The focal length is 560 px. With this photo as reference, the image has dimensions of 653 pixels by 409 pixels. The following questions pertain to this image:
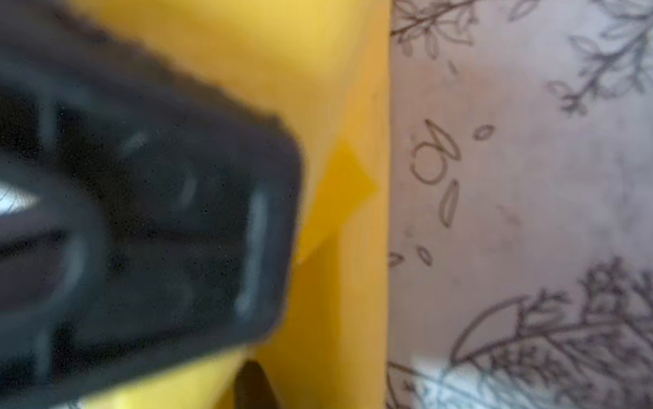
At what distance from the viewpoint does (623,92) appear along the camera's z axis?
83 mm

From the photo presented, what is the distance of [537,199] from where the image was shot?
9.0 centimetres

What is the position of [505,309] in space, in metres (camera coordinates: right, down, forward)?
(0.025, 0.013, 0.095)

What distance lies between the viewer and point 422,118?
97mm

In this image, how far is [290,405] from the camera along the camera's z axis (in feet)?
0.32

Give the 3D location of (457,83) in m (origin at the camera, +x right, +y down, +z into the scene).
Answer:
(0.020, -0.018, 0.093)

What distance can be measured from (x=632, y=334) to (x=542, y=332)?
11 mm

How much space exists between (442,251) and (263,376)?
0.03m

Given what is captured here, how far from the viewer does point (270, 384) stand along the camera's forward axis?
97 millimetres

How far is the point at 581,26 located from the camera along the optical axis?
0.275 ft

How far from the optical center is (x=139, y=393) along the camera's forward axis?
2.58 inches

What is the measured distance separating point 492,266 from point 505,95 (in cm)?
2.4

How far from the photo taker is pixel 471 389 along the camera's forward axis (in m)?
0.10

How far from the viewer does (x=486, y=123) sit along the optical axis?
9.2 cm

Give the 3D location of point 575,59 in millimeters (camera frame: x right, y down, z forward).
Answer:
(34, -20, 85)
